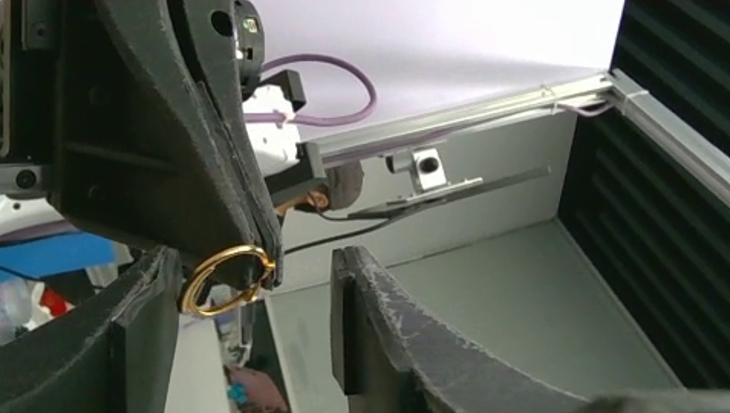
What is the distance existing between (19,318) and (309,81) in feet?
1.596

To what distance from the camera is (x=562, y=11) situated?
884 mm

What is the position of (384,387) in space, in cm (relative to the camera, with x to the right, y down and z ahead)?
(0.2, 2.1, 8.0)

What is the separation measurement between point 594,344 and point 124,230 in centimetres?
411.4

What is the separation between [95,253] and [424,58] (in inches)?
20.07

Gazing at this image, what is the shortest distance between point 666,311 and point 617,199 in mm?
660

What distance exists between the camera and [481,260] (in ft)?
13.979

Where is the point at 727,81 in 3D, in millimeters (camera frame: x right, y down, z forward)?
(1565, -547, 2967)

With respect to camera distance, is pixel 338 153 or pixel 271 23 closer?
pixel 271 23

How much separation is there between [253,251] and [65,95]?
81 millimetres

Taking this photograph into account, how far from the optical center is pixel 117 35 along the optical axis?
0.535 feet

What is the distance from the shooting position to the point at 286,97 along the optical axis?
51.4 centimetres

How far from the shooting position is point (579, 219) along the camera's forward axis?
4.371 meters

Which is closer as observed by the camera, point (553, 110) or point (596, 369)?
point (553, 110)

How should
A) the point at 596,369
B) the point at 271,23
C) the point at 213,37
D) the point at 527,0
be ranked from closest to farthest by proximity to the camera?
the point at 213,37
the point at 271,23
the point at 527,0
the point at 596,369

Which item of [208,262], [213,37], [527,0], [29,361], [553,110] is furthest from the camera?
[553,110]

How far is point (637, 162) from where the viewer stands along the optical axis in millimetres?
3711

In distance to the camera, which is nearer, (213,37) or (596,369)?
(213,37)

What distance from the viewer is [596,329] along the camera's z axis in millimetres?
4044

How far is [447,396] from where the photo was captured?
0.228 feet

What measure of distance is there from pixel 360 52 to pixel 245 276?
2.332 feet

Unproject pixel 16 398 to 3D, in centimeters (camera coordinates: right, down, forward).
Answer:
(-3.4, 1.9, 6.3)

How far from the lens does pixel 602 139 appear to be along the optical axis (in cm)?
394.5
